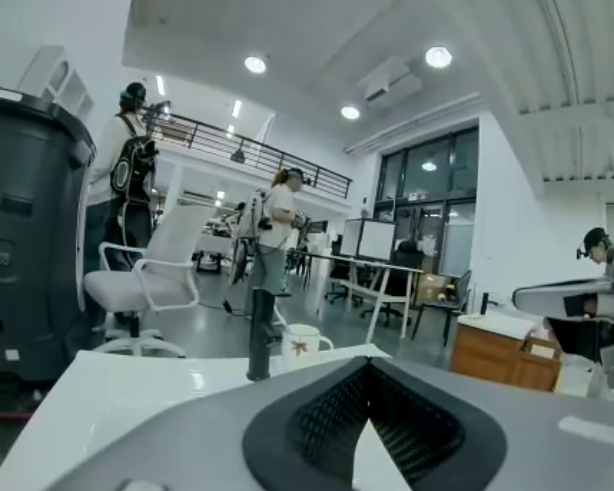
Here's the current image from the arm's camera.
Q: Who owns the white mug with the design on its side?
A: Can't tell from the photo
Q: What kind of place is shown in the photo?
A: A large indoor workspace with a balcony
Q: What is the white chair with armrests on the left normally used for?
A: It is used for sitting on, usually at a desk.
Q: Is the point at <331, 322> less than 4 metres from the camera?
A: Yes.
Q: Depth of the point at <304, 67> minus depth of the point at <299, 348>? Answer in metres. Reply in plain English.
A: Around 4.27 metres deeper.
Q: The cup at <302, 344> is how far from the camera? Answer in metres. Reply in plain English.
A: Around 0.39 metres.
